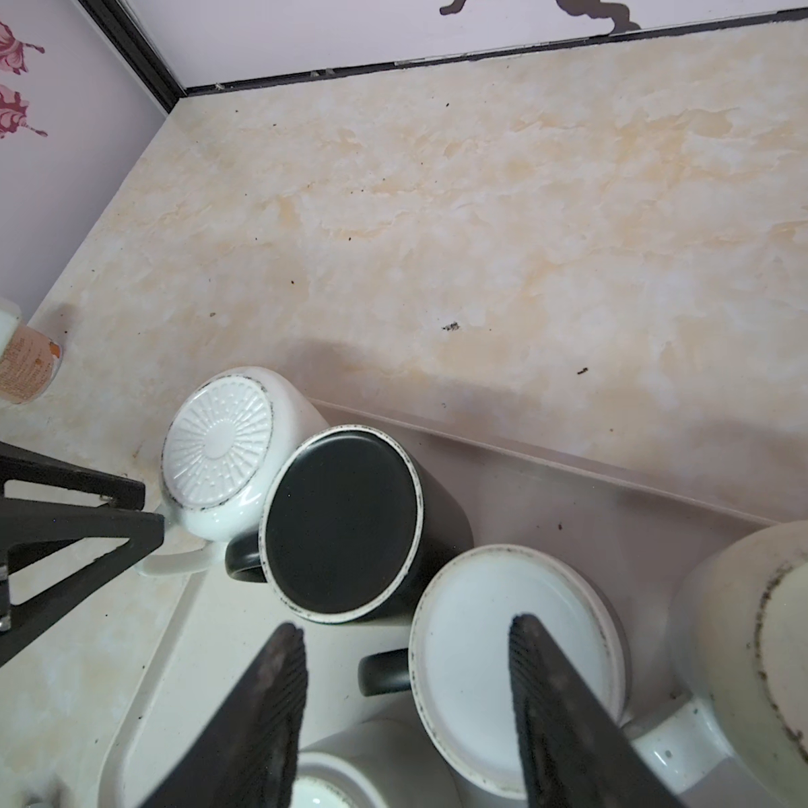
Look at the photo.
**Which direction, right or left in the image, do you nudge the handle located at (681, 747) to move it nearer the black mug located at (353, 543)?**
Left

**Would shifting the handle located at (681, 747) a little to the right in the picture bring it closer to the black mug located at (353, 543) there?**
No

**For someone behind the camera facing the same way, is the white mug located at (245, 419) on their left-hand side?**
Yes

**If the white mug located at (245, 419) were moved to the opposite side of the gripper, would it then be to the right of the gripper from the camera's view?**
Yes

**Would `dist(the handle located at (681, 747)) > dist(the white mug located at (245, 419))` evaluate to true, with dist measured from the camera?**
No

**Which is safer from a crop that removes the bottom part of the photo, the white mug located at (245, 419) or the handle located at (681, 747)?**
The white mug

